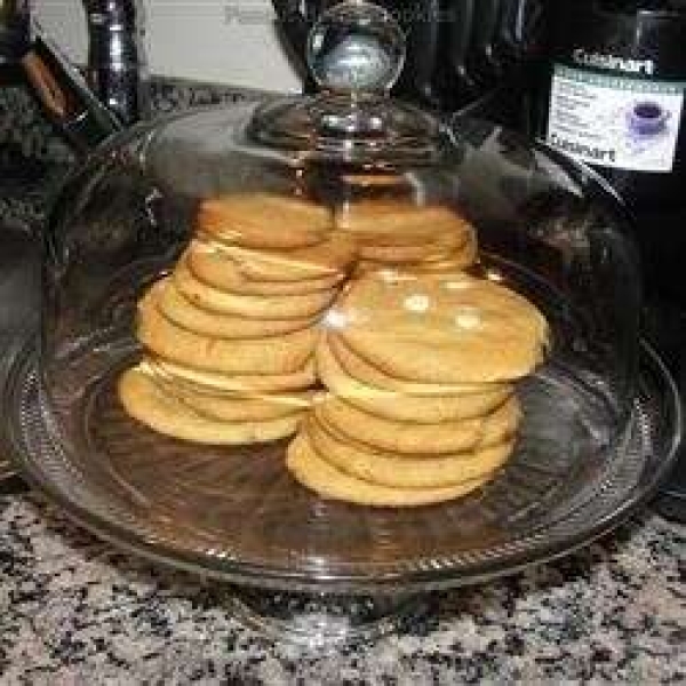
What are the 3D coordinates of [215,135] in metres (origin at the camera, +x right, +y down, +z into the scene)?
(-0.07, -0.12, 0.69)

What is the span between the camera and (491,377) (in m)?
0.59

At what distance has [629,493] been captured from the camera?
22.4 inches

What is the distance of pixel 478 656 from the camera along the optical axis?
1.89 feet

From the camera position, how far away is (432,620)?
598 millimetres

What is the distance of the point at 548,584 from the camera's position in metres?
0.63

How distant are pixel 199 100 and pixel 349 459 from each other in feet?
1.75

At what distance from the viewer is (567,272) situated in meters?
0.73

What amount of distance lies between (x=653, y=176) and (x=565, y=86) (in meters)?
0.07

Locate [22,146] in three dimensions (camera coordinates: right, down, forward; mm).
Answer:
(-298, -182, 1105)

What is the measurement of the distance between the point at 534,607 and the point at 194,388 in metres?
0.21

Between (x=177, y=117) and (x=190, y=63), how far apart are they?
0.31 meters

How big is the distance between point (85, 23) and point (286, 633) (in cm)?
69

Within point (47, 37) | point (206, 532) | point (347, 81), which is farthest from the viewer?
point (47, 37)

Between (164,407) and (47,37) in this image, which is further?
(47,37)

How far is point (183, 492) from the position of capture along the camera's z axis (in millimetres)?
582

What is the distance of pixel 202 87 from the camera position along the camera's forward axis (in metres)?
1.02

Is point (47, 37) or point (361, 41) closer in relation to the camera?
point (361, 41)

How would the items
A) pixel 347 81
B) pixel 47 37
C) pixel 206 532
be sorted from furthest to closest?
pixel 47 37
pixel 347 81
pixel 206 532

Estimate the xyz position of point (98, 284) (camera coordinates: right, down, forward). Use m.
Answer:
(-0.16, -0.04, 0.76)

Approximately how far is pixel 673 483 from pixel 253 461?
0.23m

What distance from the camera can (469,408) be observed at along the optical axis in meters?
0.58

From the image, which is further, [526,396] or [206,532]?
[526,396]
